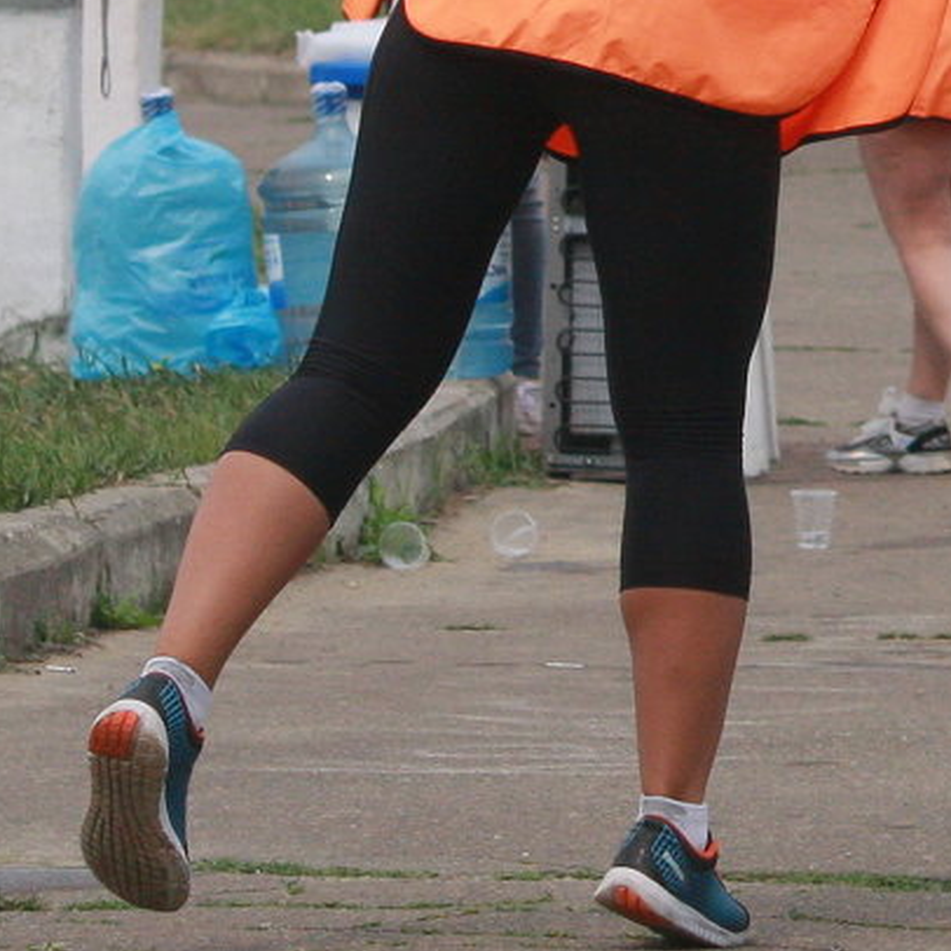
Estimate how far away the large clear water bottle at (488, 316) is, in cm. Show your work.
Edges: (509, 229), (453, 380)
Actual span: about 34.8 cm
Span in pixels = sqrt((509 - 453)^2 + (380 - 229)^2) = 161 px
Focal length: about 8480 px
Depth = focal length * actual span / span in pixels = 8480 * 34.8 / 161 = 1832.9 cm
